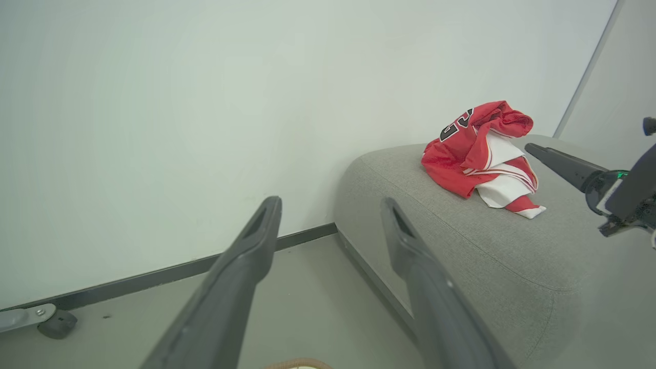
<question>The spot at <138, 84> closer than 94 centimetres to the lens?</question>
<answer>yes</answer>
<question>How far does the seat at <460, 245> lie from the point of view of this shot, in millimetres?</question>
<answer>It's 442 millimetres away.</answer>
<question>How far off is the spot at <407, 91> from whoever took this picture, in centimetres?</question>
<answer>The spot at <407, 91> sits about 75.1 centimetres away.</answer>
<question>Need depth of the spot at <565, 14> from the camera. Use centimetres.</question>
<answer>I'd say 90.3 centimetres.</answer>
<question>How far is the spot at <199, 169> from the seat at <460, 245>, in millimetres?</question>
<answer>Best guess: 566 millimetres.</answer>
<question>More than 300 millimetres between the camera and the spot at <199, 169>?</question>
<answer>yes</answer>
